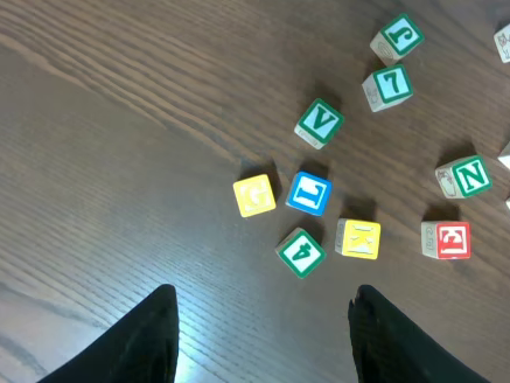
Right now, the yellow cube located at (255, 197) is 0.223 m from the gripper tips.
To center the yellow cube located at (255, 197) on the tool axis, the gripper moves 0.005 m to the left and 0.086 m down.
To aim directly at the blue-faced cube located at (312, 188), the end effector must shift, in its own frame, down.
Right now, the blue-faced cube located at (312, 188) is 0.230 m from the gripper tips.
